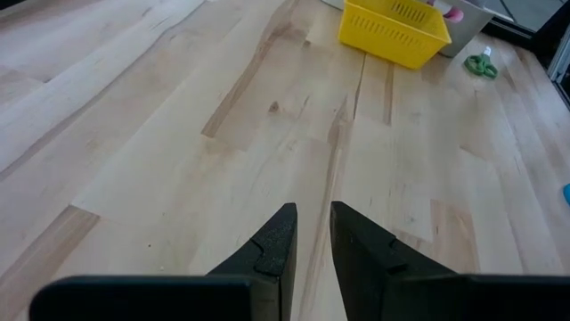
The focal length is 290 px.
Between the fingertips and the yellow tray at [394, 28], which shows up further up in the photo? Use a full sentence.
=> The yellow tray at [394, 28] is further up in the photo.
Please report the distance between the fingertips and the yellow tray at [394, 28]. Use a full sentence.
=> From the end effector fingertips to the yellow tray it is 352 millimeters.
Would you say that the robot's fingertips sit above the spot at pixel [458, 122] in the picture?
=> No.
